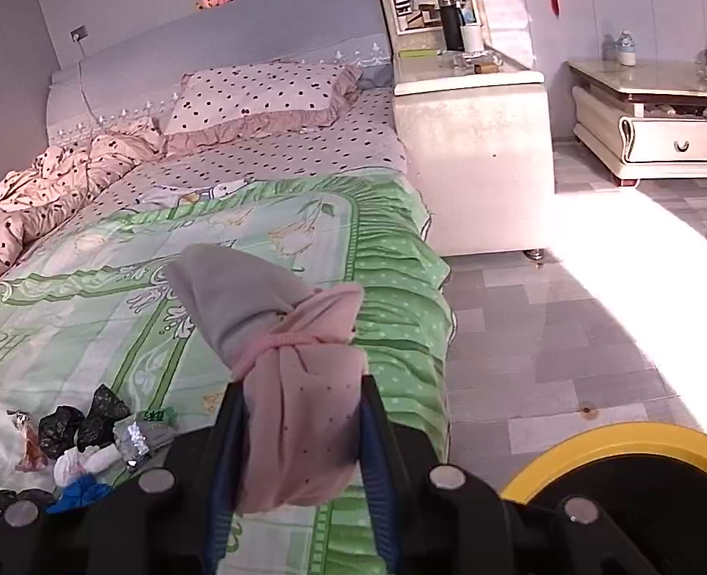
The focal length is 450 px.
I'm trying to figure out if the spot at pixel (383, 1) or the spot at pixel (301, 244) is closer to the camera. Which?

The spot at pixel (301, 244).

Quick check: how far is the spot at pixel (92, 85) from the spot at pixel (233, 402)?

Approx. 2.67 metres.

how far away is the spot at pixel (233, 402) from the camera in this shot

Approx. 0.11 metres.

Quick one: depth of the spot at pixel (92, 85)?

Approx. 2.04 metres.

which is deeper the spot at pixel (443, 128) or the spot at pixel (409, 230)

The spot at pixel (443, 128).

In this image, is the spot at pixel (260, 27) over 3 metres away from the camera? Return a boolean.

False

